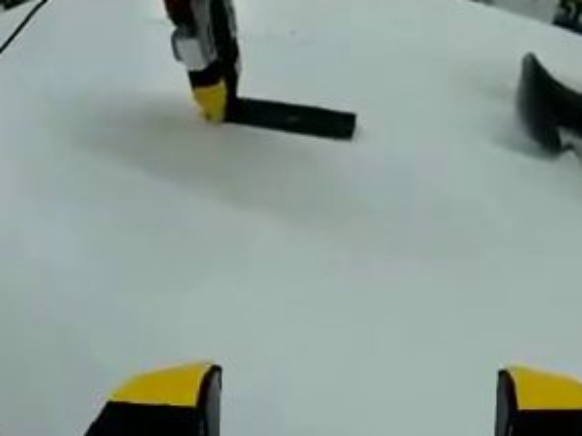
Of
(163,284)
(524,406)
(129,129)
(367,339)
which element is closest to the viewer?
(524,406)

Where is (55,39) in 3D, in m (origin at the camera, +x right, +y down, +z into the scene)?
(-0.394, -0.270, 0.581)

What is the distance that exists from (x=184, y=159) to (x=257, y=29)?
13.85 inches

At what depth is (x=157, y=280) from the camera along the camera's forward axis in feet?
0.868

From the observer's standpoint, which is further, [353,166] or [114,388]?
[353,166]

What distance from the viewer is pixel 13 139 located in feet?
1.219

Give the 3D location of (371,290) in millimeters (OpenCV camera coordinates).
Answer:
(50, 46, 265)

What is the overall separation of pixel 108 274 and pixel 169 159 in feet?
0.420

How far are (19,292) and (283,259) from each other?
185 mm

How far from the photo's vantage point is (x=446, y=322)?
24.6 centimetres

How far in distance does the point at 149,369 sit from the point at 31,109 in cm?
35.8

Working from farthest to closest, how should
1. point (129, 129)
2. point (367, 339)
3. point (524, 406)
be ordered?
point (129, 129) > point (367, 339) > point (524, 406)

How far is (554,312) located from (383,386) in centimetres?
13.2

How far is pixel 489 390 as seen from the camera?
21.0cm

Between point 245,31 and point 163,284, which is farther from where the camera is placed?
point 245,31

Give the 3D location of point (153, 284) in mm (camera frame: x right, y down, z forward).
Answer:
(-87, 43, 262)

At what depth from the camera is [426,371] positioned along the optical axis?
0.222 metres

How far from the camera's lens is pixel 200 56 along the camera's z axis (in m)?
0.343

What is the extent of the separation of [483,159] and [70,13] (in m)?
0.777

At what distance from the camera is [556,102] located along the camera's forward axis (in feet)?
1.289

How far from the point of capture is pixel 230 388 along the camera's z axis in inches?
8.44

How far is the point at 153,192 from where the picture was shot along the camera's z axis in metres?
0.327

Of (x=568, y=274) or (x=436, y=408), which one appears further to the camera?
(x=568, y=274)
